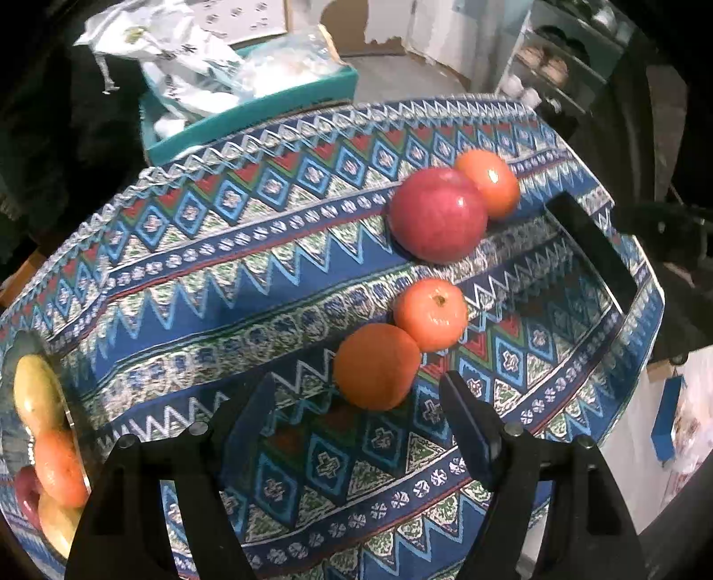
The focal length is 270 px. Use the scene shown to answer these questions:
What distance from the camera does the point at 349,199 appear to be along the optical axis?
217 millimetres

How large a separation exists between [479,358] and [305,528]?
160mm

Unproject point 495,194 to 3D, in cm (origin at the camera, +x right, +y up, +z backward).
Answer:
(11.2, 8.5, -18.6)

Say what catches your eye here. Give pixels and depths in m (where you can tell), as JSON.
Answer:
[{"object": "black phone", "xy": [591, 243]}, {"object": "dish", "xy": [27, 344]}, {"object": "small tomato", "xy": [431, 313], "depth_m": 0.145}, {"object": "tabletop", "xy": [187, 286], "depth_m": 0.164}]

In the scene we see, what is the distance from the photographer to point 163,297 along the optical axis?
0.510 feet

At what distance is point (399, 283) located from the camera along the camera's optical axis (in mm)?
196

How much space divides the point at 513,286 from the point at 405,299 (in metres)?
0.117

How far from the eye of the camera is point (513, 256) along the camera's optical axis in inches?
8.55

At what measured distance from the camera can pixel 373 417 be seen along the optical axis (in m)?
0.156

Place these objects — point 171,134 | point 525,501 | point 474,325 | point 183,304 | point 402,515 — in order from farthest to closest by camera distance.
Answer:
1. point 171,134
2. point 474,325
3. point 183,304
4. point 402,515
5. point 525,501

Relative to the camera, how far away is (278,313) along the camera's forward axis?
17.4 cm

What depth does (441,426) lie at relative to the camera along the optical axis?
15.5 cm

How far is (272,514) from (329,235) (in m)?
0.193

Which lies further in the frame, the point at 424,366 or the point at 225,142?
the point at 225,142

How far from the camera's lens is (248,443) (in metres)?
0.079

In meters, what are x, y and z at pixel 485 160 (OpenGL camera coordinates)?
(0.108, 0.117, -0.186)

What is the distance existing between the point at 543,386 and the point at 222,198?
293 mm

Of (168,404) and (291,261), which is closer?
(168,404)
